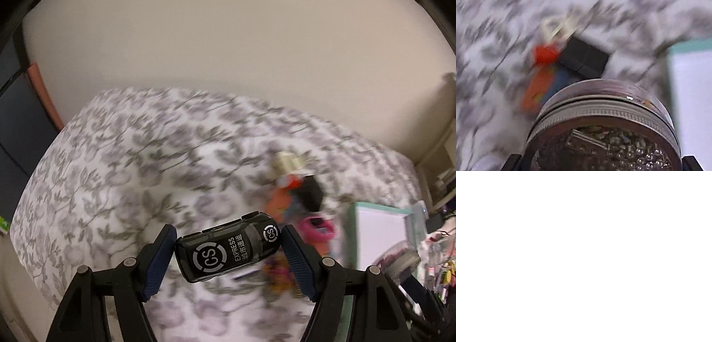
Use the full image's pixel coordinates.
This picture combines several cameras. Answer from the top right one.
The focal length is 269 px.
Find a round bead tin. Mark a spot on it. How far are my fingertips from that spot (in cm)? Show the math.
Where the fingertips would meet: at (601, 160), depth ≈ 12.9 cm
Round bead tin: at (603, 164), depth ≈ 10.1 cm
Ahead = object depth - fingertip depth = 10.1 - 12.9 = -2.8 cm
Right of the fingertips ≈ 0.1 cm
Down from the fingertips ≈ -0.7 cm
Straight-line distance = √(ahead² + right² + down²) = √((-2.8)² + 0.1² + (-0.7)²) = 2.9 cm
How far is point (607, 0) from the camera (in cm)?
36.8
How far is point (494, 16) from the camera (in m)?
0.433
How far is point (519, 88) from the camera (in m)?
0.331
